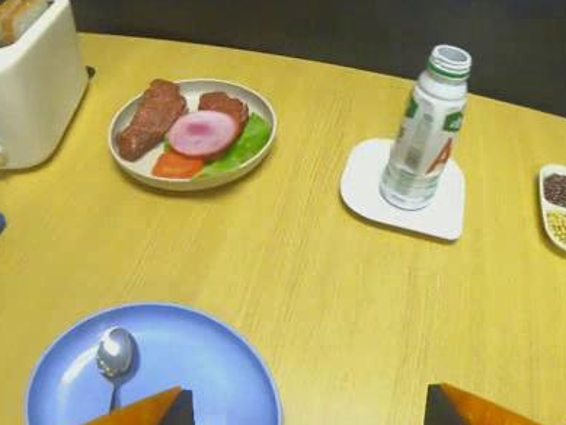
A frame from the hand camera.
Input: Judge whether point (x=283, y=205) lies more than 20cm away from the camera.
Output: Yes
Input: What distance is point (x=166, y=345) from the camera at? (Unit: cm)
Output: Around 35.1cm
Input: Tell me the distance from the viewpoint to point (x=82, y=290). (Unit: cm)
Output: Around 39.2cm
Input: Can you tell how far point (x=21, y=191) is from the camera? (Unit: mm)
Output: Around 468mm
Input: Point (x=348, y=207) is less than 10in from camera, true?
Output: No
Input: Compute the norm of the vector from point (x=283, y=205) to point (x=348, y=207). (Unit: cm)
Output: Around 6.8cm
